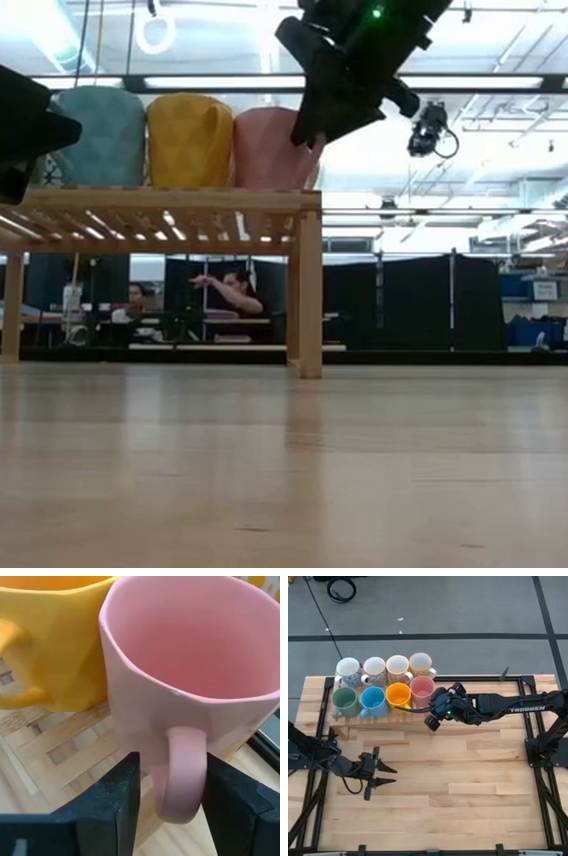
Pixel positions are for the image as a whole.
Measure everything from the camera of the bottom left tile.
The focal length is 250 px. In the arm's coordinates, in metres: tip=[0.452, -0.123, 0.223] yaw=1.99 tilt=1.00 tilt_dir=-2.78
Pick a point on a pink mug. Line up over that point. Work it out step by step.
Pink mug: at (203, 661)
Spot straight below the gripper: (173, 761)
Error right in the image: about 0.021 m
Error up in the image: about 0.064 m
Image right, in the arm's axes = (cos(yaw), sin(yaw)) = (cos(1.99), sin(1.99)) = (-0.407, 0.913)
Image up, in the arm's axes = (-sin(yaw), cos(yaw)) = (-0.913, -0.407)
Move = error right * image right + error up * image up = 0.021 * (-0.407, 0.913) + 0.064 * (-0.913, -0.407) = (-0.067, -0.007) m
New position = tip + move = (0.452, -0.123) + (-0.067, -0.007) = (0.385, -0.130) m
Distance to move = sqrt((-0.067)^2 + (-0.007)^2) = 0.067 m
Lined up to begin with (within 0.02 m)? 0.067 >= 0.02, so no
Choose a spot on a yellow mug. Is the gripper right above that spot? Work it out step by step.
Yellow mug: at (48, 622)
Spot straight below the gripper: (173, 761)
Error right in the image: about -0.059 m
Error up in the image: about 0.052 m
Image right, in the arm's axes = (cos(yaw), sin(yaw)) = (cos(1.99), sin(1.99)) = (-0.407, 0.913)
Image up, in the arm's axes = (-sin(yaw), cos(yaw)) = (-0.913, -0.407)
Move = error right * image right + error up * image up = -0.059 * (-0.407, 0.913) + 0.052 * (-0.913, -0.407) = (-0.023, -0.075) m
New position = tip + move = (0.452, -0.123) + (-0.023, -0.075) = (0.429, -0.198) m
Distance to move = sqrt((-0.023)^2 + (-0.075)^2) = 0.078 m
Lined up (within 0.02 m)? 0.078 >= 0.02, so no
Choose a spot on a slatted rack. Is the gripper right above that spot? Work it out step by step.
Slatted rack: at (56, 744)
Spot straight below the gripper: (173, 761)
Error right in the image: about -0.068 m
Error up in the image: about 0.038 m
Image right, in the arm's axes = (cos(yaw), sin(yaw)) = (cos(1.99), sin(1.99)) = (-0.407, 0.913)
Image up, in the arm's axes = (-sin(yaw), cos(yaw)) = (-0.913, -0.407)
Move = error right * image right + error up * image up = -0.068 * (-0.407, 0.913) + 0.038 * (-0.913, -0.407) = (-0.007, -0.078) m
New position = tip + move = (0.452, -0.123) + (-0.007, -0.078) = (0.445, -0.201) m
Distance to move = sqrt((-0.007)^2 + (-0.078)^2) = 0.078 m
Lined up (within 0.02 m)? 0.078 >= 0.02, so no
